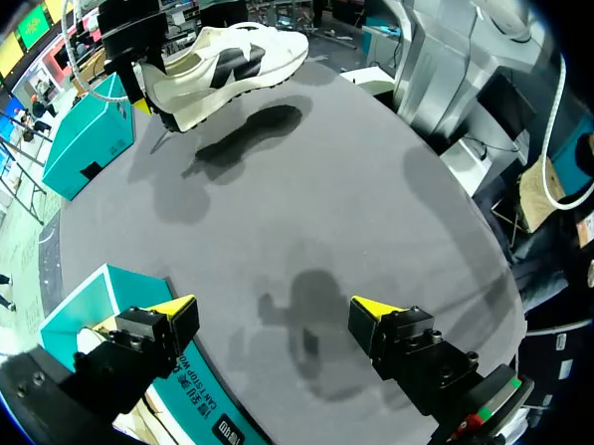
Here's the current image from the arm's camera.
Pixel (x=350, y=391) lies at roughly 241mm from the camera.
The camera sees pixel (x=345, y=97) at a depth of 457mm.
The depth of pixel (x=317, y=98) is 453mm.
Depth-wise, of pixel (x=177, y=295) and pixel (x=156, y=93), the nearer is pixel (x=156, y=93).
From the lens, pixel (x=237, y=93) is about 268mm away.
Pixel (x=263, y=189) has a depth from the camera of 359mm.
